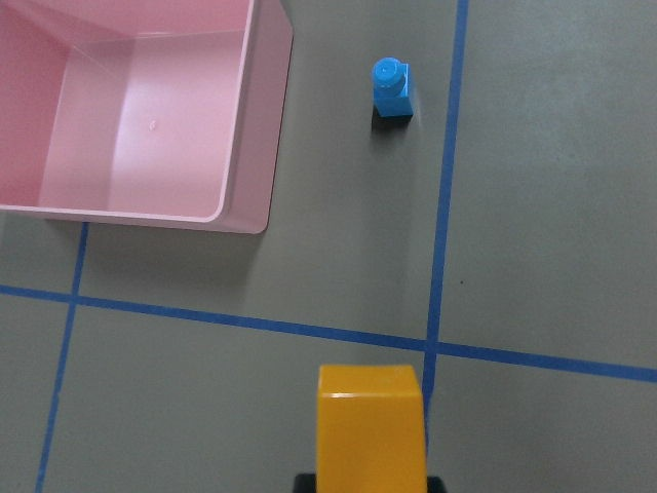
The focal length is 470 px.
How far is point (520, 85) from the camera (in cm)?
41.6
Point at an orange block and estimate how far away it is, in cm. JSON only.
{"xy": [371, 420], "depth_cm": 14.3}
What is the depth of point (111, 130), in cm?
54.7
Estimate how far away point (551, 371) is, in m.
0.372
